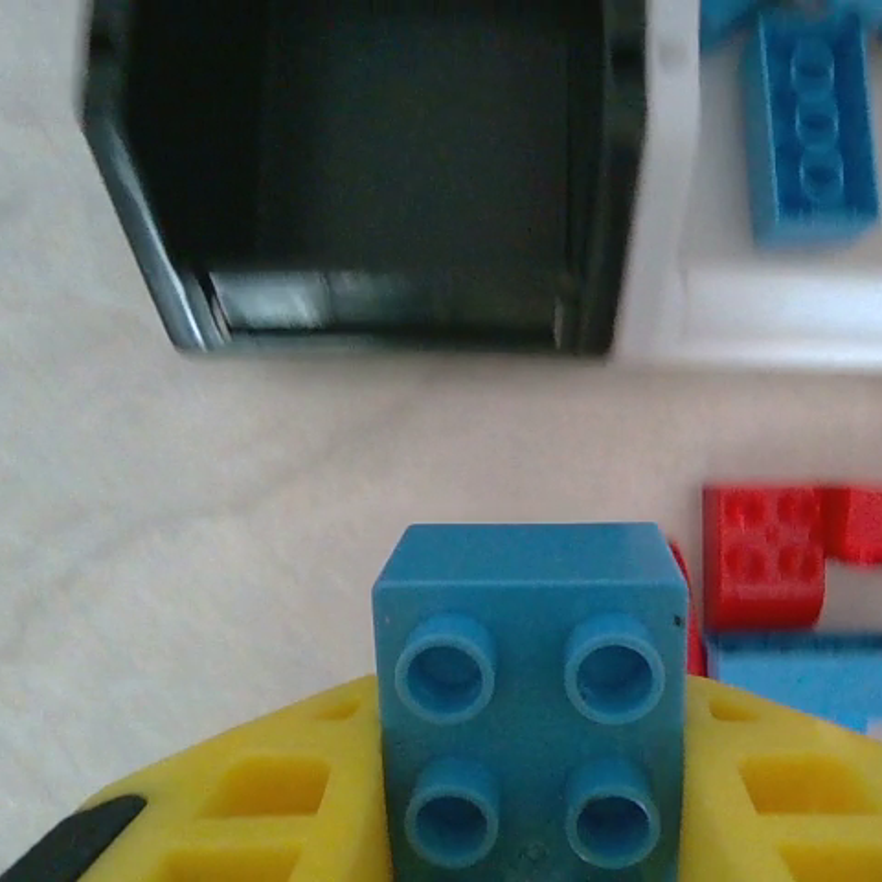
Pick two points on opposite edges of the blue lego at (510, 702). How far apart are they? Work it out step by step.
True size ≈ 3.0 cm
Edges: (381, 702), (682, 702)
Apparent size = 682 - 381 = 301 px
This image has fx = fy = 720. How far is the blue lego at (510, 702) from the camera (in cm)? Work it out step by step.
Distance from the camera = focal length × true size / apparent size = 720 × 3.0 / 301 = 7.2 cm
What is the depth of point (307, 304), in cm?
18.8
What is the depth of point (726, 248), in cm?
23.4
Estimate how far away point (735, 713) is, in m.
0.078
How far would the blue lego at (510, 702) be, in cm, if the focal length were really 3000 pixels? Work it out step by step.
Distance from the camera = focal length × true size / apparent size = 3000 × 3.0 / 301 = 29.9 cm
